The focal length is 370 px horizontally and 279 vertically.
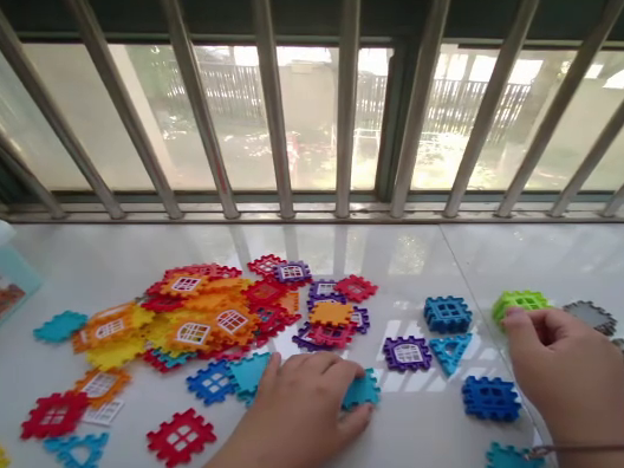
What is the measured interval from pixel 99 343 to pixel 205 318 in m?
0.120

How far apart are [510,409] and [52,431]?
0.456 metres

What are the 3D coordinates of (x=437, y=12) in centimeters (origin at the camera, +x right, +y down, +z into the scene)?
(14.4, -32.4, 44.0)

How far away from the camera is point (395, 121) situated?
1.935ft

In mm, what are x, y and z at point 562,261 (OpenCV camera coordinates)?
(558, 82, 764)

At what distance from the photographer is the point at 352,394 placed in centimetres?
36.2

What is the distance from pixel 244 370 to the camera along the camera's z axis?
395 mm

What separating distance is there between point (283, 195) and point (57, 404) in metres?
0.463

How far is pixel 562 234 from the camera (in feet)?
2.244

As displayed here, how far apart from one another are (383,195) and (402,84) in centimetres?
23.3

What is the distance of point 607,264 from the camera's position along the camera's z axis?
2.487 feet

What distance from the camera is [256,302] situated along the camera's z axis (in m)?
0.480

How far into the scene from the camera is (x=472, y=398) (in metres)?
0.345

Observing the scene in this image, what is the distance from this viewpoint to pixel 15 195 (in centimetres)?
77.1

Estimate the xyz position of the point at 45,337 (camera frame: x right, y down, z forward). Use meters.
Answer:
(-0.323, 0.170, 0.460)

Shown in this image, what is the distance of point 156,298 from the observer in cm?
48.1
